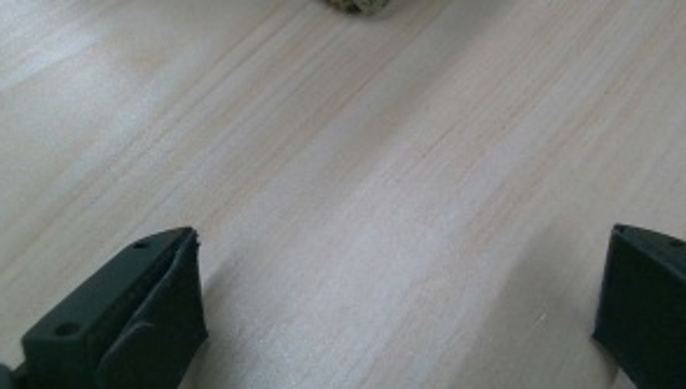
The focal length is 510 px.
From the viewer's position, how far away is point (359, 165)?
0.420 feet

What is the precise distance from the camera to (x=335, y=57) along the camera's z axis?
14.9 centimetres

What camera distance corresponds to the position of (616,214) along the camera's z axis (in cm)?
11.8

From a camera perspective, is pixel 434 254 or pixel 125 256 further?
pixel 434 254

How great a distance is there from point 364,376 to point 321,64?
0.088 m

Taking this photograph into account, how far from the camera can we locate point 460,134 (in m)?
0.132

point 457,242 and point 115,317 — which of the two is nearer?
point 115,317

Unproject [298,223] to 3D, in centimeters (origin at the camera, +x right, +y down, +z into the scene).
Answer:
(-1.0, 0.7, 12.0)

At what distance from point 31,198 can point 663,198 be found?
0.506ft

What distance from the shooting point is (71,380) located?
0.060m

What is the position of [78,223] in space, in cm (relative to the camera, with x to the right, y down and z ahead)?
(-6.3, 0.7, 12.2)

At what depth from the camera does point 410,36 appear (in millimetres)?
152

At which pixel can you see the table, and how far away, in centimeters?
(359, 294), 11.0 centimeters

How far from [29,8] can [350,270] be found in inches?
5.27

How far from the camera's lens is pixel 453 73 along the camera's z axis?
14.3 centimetres

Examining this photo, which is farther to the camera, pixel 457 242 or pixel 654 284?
pixel 457 242

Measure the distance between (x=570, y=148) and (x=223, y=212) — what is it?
8.8 cm

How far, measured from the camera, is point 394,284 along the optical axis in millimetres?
111
